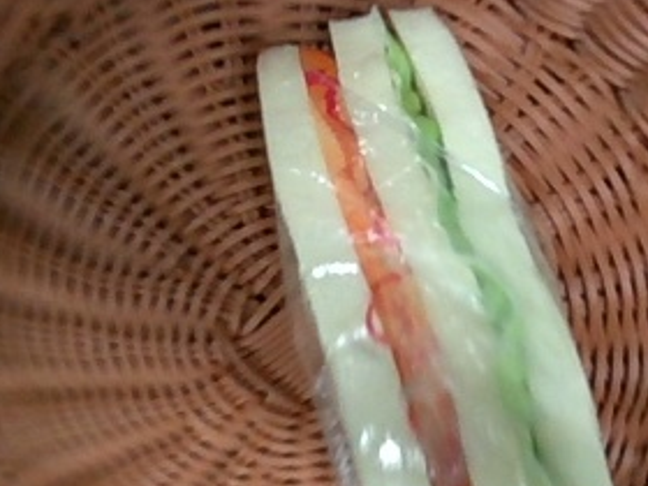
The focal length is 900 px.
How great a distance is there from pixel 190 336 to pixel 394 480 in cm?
11.0

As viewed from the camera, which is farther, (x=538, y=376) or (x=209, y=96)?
(x=209, y=96)

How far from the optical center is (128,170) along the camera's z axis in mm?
250

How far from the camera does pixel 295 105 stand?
20.5cm

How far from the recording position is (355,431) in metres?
0.169

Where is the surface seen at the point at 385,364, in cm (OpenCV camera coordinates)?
(1.2, 2.3, 17.2)

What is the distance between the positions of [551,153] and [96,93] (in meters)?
0.122

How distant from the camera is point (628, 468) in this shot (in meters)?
0.254

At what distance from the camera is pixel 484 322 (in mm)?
172

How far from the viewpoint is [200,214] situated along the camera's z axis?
0.826 ft

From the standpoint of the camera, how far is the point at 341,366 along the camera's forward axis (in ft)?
0.570

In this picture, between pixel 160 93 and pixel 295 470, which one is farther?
pixel 295 470

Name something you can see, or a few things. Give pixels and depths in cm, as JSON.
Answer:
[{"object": "sandwich", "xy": [429, 392], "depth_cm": 16.9}]

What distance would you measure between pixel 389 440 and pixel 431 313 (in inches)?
1.01

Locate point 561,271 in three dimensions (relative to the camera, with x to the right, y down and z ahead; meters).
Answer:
(0.065, 0.008, 0.241)

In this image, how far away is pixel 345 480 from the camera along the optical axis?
0.191 m

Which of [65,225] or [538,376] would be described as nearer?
[538,376]

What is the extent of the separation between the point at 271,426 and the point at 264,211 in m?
0.063
